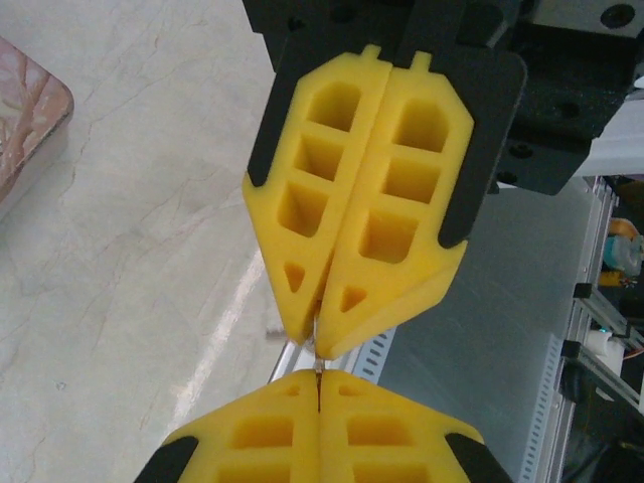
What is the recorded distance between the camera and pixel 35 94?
0.226 meters

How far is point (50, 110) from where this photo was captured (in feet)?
0.751

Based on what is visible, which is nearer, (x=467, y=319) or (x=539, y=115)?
(x=539, y=115)

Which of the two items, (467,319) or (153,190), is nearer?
(153,190)

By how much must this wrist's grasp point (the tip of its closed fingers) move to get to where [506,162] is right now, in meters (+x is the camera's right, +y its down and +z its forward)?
(0.059, -0.060, 0.031)

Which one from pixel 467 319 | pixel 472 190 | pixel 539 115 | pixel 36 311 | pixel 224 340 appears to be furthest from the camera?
pixel 467 319

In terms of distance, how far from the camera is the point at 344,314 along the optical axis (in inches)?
3.27

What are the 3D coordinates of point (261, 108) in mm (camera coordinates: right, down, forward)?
(-56, -137, 400)

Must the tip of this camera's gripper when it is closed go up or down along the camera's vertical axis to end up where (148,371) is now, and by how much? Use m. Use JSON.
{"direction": "down", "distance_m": 0.073}

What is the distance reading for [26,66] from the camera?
0.736 feet

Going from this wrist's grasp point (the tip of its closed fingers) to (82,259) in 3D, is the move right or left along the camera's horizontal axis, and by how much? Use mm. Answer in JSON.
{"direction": "left", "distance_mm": 184}

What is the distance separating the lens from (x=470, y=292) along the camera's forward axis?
21.98 inches

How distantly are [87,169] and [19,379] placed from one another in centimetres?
16.3

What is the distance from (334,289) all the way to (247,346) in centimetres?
31.4

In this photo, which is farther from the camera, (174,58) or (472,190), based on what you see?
(174,58)

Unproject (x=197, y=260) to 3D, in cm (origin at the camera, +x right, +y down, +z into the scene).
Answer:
(-10.7, 1.6, 35.6)

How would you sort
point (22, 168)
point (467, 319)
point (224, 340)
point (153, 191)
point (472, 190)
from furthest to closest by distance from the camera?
point (467, 319) > point (224, 340) > point (153, 191) > point (22, 168) > point (472, 190)

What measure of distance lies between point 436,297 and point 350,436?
3.5 cm

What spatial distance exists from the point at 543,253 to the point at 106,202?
0.665 m

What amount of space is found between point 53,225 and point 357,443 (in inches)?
12.27

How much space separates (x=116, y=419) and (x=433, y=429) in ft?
1.071

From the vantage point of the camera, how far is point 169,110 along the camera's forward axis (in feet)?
1.152

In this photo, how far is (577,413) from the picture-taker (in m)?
0.712

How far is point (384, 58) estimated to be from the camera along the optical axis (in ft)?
0.273

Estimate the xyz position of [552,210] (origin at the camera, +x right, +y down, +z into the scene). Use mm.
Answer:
(421, -57, 696)

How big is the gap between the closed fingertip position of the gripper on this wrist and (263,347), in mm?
305

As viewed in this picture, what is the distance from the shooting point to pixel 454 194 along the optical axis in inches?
3.06
